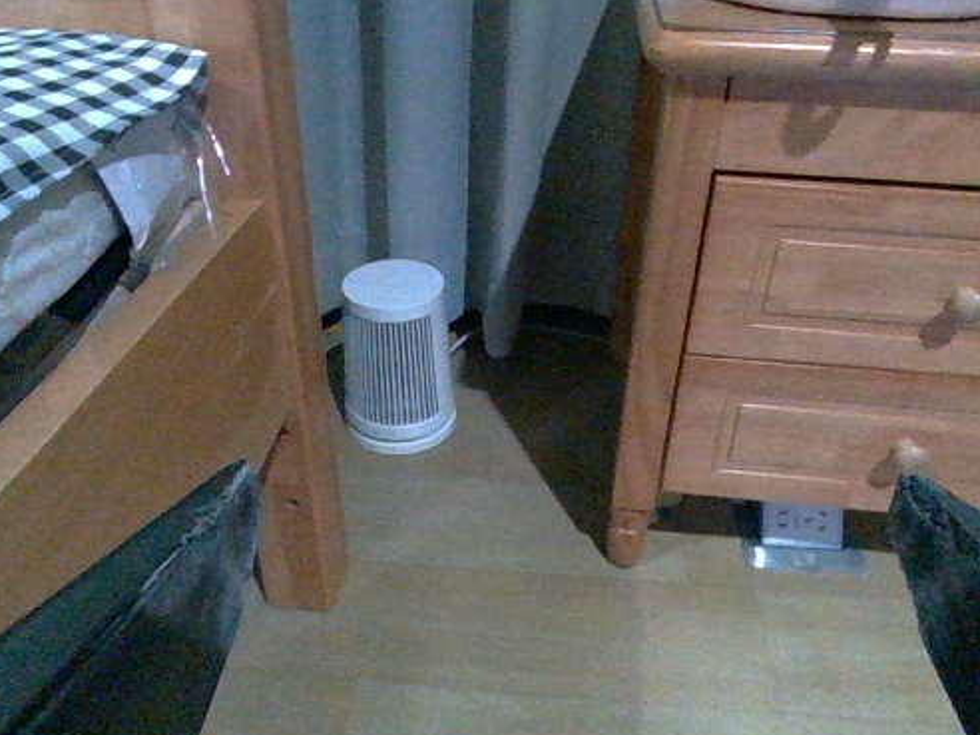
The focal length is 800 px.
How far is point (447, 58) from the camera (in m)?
0.81
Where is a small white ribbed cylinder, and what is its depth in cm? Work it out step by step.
Pixel: (399, 355)
Edge pixels: (399, 259), (399, 453)
Span in the image = 453 - 259 = 194 px
Real span ≈ 21.9 cm
Depth = focal length · real span / span in the image = 800 · 21.9 / 194 = 90.3 cm
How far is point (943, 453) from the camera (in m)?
0.63
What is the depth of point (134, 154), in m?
0.38
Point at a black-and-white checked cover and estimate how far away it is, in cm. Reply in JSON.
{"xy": [6, 122], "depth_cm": 31.1}
